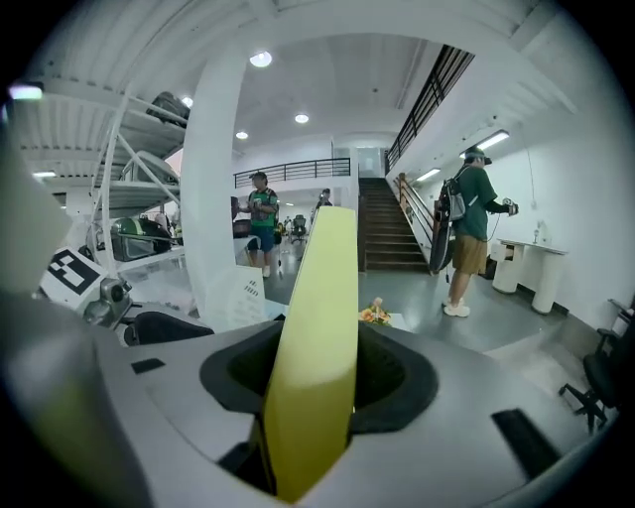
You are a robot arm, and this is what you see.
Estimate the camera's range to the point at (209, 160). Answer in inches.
~27.3 inches
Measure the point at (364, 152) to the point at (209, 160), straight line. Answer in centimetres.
~745.3 centimetres
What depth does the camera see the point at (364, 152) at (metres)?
~6.272 metres
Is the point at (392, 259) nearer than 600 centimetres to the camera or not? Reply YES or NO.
YES
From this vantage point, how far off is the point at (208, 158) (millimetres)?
~684 millimetres
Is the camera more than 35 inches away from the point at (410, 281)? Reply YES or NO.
YES
